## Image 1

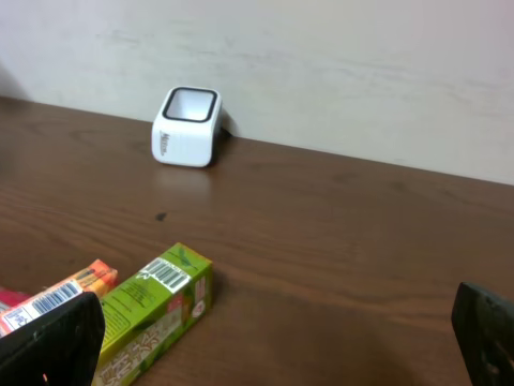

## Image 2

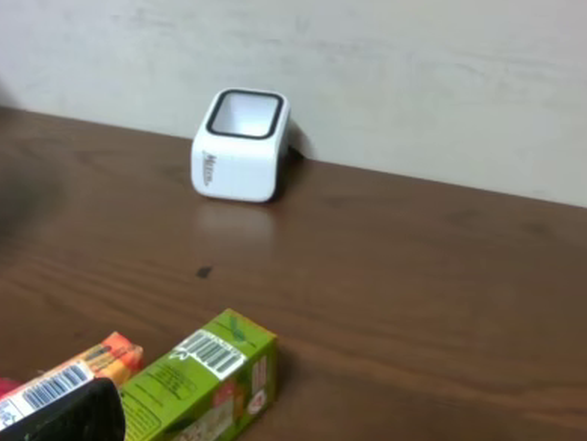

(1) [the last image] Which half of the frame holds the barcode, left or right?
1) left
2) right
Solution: 1
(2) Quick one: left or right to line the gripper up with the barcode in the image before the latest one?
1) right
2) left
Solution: 2
